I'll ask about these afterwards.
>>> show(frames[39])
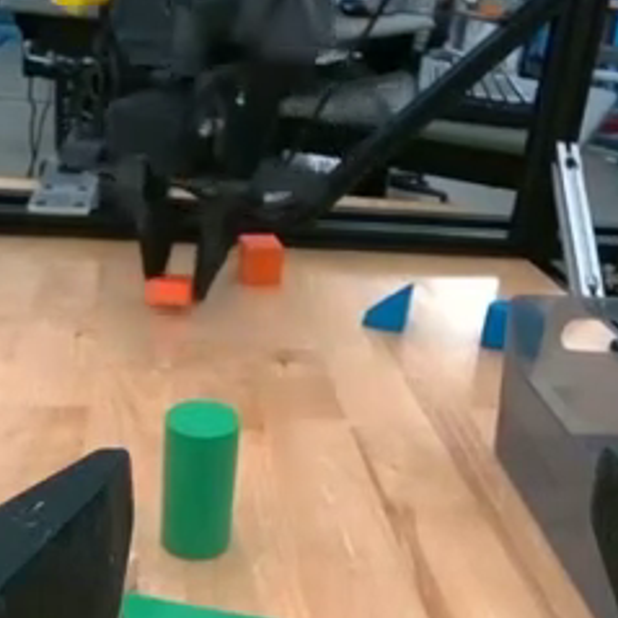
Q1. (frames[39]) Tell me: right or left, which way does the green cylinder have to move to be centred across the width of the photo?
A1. right

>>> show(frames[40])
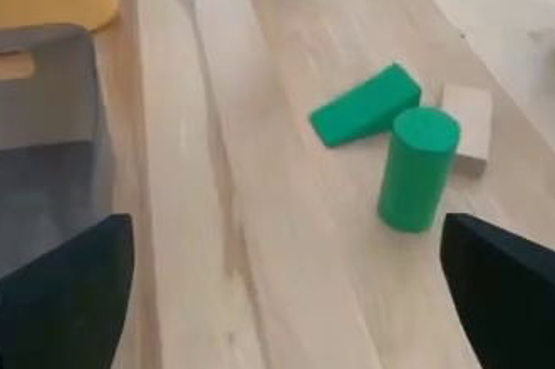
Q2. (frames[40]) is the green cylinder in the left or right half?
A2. right

